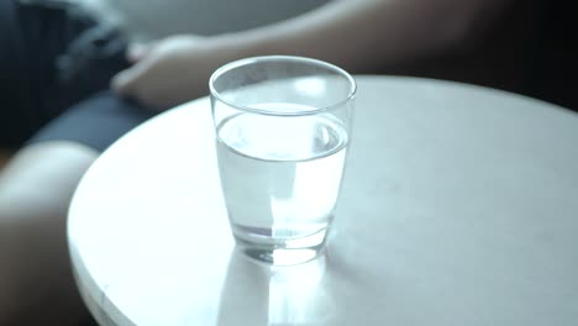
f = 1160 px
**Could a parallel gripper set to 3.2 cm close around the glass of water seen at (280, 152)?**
No

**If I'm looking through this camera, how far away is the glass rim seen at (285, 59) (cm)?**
About 71.9 cm from the camera.

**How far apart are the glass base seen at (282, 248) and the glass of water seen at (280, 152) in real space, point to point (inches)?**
About 2.2 in apart.

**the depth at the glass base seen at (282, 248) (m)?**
Approximately 0.660 m.

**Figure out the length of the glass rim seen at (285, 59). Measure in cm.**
Estimated 8.7 cm.

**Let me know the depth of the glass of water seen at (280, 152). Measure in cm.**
65.1 cm.

